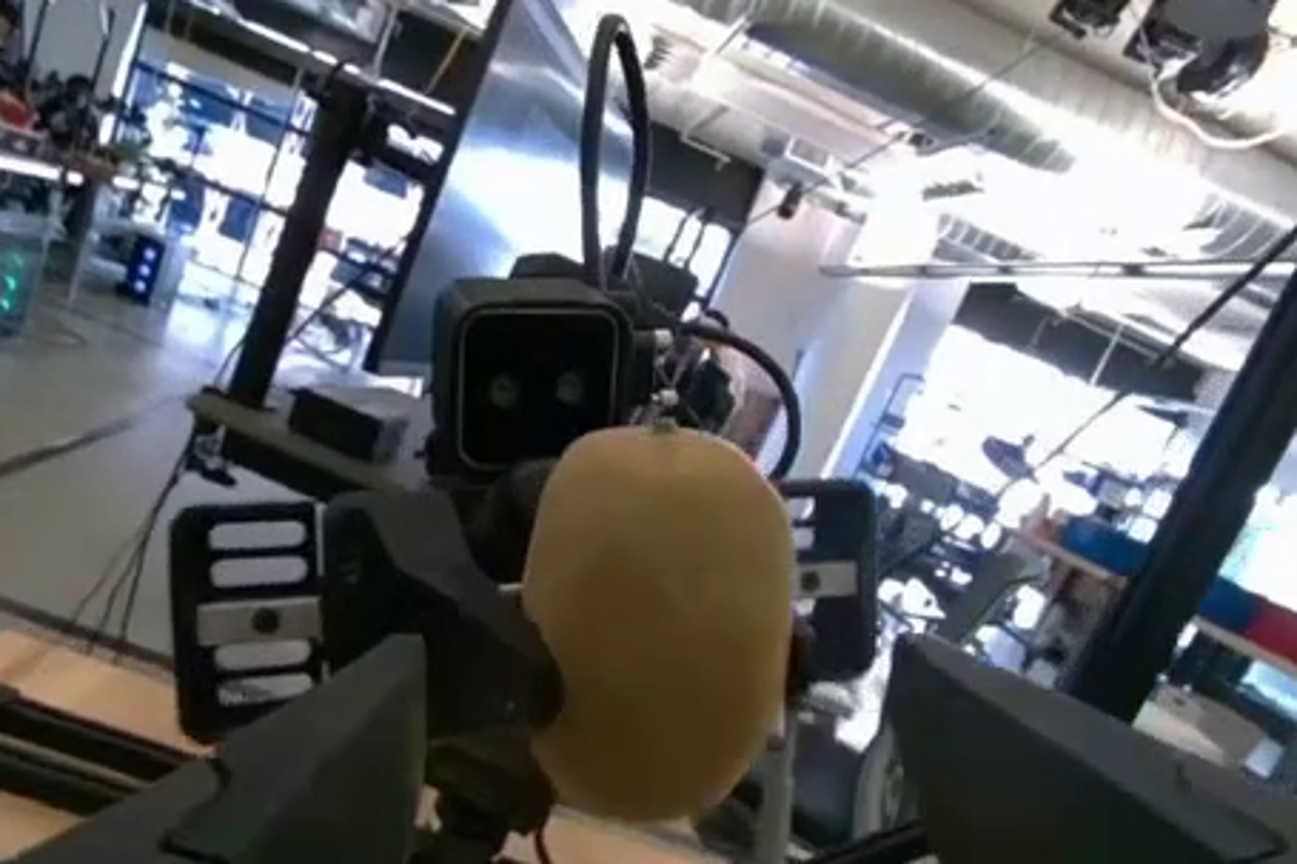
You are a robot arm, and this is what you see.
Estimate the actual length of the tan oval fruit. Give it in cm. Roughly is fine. 7
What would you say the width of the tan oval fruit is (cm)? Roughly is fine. 4
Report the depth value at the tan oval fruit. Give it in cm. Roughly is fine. 15
